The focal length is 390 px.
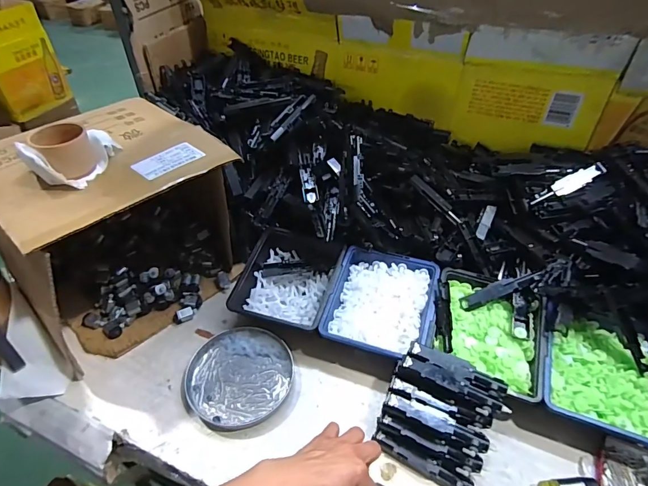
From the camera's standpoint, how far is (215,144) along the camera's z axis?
0.57 metres

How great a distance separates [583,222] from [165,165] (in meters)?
0.59

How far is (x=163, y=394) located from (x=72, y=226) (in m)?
0.26

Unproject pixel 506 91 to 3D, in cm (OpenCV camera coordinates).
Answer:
(30.1, -25.1, 65.4)

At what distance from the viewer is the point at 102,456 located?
48.3cm

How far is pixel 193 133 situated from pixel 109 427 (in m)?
0.42

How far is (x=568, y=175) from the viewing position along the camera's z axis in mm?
592

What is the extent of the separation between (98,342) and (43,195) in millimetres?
236

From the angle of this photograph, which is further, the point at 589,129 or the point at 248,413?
the point at 589,129

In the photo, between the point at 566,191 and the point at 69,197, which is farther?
the point at 566,191

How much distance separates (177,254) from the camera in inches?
27.63

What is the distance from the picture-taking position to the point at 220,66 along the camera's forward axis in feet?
2.50

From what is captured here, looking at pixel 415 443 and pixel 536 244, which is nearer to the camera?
pixel 415 443

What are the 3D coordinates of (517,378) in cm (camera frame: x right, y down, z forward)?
(24.5, 17.2, 50.3)

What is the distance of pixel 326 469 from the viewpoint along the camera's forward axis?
360 millimetres

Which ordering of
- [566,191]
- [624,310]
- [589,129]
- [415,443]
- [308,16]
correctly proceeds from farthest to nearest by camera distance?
[308,16] > [589,129] > [566,191] > [624,310] > [415,443]

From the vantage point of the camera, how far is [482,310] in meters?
0.57

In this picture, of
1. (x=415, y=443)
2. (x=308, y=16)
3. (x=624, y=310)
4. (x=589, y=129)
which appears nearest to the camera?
(x=415, y=443)

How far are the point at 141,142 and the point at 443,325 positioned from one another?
51.0cm

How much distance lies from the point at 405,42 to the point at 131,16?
46.1 centimetres

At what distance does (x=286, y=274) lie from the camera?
663 mm

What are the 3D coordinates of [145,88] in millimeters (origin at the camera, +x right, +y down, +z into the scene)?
(-332, -286, 722)

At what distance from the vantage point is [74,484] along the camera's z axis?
28.39 inches
